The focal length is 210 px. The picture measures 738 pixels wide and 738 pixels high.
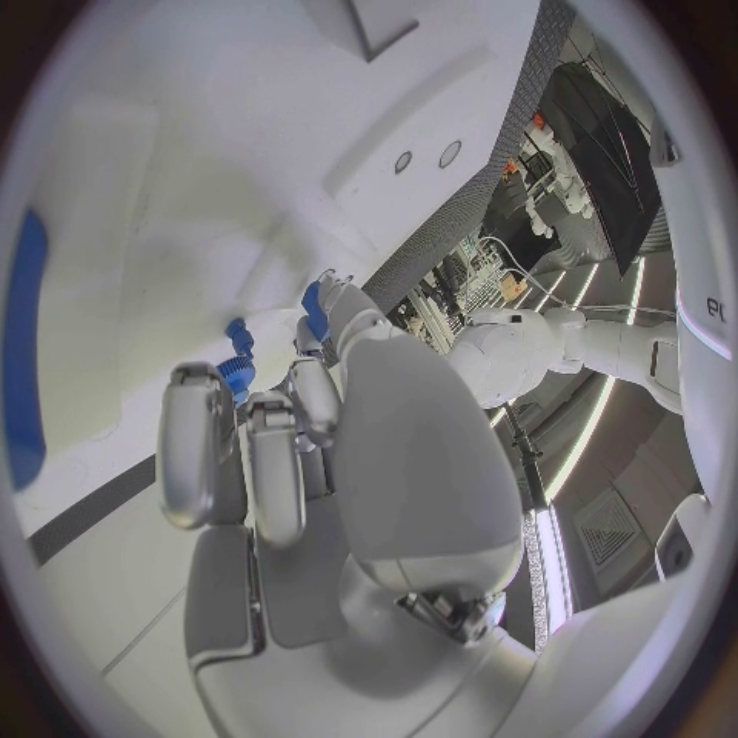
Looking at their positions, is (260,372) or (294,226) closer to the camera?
(294,226)

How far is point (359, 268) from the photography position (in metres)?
0.19

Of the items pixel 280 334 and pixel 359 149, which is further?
pixel 280 334

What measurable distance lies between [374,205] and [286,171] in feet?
0.23

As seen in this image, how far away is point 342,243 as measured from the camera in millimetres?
135

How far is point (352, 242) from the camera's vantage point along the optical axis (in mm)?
141

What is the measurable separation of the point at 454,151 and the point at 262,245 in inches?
5.73

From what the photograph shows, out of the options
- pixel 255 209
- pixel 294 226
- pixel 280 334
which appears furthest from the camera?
pixel 280 334

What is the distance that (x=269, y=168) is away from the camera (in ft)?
0.20

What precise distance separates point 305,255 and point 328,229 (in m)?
0.02

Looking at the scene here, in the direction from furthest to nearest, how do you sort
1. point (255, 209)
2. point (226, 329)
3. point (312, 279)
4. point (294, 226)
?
point (312, 279) > point (226, 329) > point (294, 226) > point (255, 209)

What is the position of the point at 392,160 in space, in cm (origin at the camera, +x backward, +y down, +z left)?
(-9.3, -9.3, -1.7)

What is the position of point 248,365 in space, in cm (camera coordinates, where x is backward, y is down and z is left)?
(-16.5, -0.3, 9.8)

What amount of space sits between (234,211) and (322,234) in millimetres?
58

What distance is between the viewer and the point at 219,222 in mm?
62

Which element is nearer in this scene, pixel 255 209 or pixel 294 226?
pixel 255 209

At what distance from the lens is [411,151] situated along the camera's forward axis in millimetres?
93

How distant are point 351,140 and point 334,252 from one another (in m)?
0.07

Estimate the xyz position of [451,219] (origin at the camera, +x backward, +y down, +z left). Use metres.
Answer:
(-0.304, -0.208, -0.153)

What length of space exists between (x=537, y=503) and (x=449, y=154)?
0.75 m

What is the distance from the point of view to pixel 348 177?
8.7 cm

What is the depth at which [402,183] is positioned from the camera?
0.12m

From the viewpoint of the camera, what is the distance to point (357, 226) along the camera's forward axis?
130 mm
